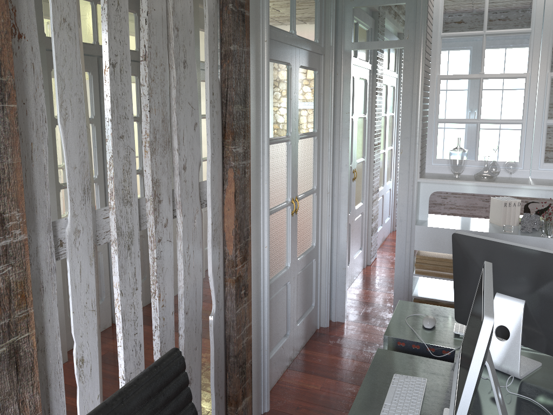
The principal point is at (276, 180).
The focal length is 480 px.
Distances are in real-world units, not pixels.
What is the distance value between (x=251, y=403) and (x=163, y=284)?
1122mm

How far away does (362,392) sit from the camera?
5.50 feet

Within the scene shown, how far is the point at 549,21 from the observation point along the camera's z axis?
3.29 metres

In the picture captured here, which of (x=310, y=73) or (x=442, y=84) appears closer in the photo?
(x=310, y=73)

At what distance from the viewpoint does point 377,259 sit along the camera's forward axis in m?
5.44

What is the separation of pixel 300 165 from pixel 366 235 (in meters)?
2.21

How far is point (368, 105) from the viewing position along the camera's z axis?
484cm

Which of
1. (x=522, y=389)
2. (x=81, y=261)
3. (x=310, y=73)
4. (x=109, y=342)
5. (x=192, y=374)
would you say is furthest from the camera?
(x=109, y=342)

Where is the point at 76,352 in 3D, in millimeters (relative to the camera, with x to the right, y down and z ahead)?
(-611, 523, 1461)

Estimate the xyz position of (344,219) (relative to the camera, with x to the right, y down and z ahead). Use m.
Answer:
(0.53, 0.30, 3.73)

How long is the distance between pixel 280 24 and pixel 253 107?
0.68 m

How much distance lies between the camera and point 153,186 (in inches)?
69.1

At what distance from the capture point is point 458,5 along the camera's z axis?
11.6 ft

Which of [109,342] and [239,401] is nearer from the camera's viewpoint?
[239,401]

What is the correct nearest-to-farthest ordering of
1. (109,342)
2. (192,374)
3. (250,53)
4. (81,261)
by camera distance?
(81,261) → (192,374) → (250,53) → (109,342)

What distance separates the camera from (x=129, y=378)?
1698 millimetres

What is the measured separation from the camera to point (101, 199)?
3.60m

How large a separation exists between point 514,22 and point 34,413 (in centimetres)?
361

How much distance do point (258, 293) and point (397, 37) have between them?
208cm

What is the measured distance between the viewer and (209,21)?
203cm

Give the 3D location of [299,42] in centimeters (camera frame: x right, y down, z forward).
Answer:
(15, -86, 298)

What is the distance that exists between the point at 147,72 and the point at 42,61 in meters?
1.63

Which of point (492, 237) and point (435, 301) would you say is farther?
point (435, 301)
